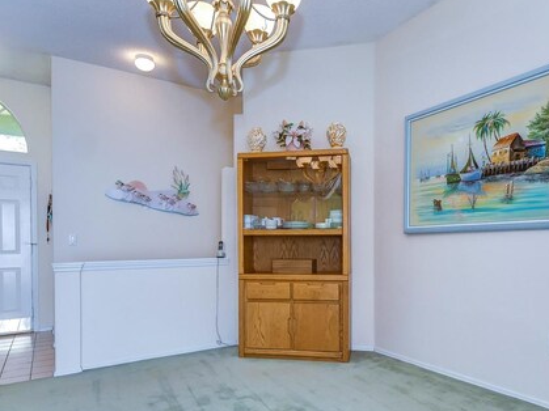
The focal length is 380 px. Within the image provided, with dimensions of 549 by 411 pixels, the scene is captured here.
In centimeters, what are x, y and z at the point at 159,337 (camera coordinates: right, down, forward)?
(-104, 120, 352)

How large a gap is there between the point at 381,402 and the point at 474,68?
2337 millimetres

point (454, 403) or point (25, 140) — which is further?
point (25, 140)

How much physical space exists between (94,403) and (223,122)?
3209mm

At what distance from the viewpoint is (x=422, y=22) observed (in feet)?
9.89

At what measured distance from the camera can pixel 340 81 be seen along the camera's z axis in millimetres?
3586

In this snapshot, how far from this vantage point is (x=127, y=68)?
4.09 m

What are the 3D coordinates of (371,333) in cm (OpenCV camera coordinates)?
(90, 118, 341)

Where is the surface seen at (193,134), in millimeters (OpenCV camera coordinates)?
(-915, -811, 4521)

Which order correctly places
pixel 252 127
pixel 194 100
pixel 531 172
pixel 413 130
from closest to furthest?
pixel 531 172 < pixel 413 130 < pixel 252 127 < pixel 194 100

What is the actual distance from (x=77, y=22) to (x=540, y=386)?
4.20 m

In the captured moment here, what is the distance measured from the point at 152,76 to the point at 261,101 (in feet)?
4.40

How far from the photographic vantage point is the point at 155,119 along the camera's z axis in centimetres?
432

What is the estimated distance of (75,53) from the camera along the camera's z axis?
377 cm

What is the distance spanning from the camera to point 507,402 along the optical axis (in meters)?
2.21

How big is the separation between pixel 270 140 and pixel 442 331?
2.24 metres

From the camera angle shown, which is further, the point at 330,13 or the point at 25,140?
the point at 25,140

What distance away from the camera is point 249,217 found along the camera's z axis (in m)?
3.47

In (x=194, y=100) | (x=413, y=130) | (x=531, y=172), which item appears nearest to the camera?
(x=531, y=172)

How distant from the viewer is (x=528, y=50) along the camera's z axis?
2.30 m

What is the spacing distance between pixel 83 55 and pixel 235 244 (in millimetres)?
2280

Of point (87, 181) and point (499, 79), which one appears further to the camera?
point (87, 181)

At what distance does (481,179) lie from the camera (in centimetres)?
250
